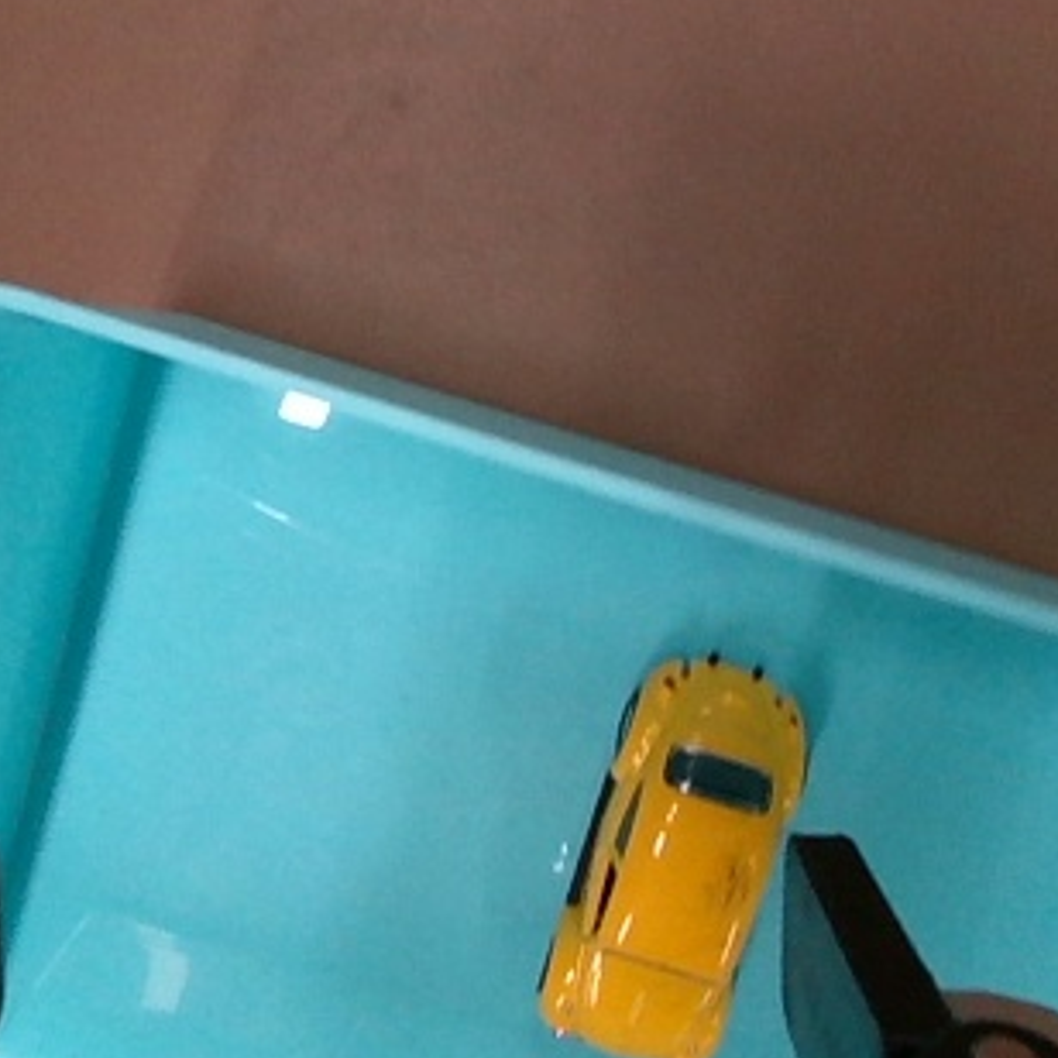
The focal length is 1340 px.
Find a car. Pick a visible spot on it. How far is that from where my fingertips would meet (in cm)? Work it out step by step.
Where the fingertips would meet: at (394, 861), depth ~ 16.4 cm
Car: at (674, 905), depth ~ 29.2 cm
Forward = object depth - fingertip depth = 29.2 - 16.4 = 12.8 cm
Right of the fingertips ~ 5.4 cm
Down from the fingertips ~ 5.8 cm
Distance = sqrt(forward**2 + right**2 + down**2) = sqrt(12.8**2 + 5.4**2 + 5.8**2) = 15.1 cm
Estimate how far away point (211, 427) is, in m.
0.329
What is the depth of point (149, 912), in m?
0.345
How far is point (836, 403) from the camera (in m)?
0.328
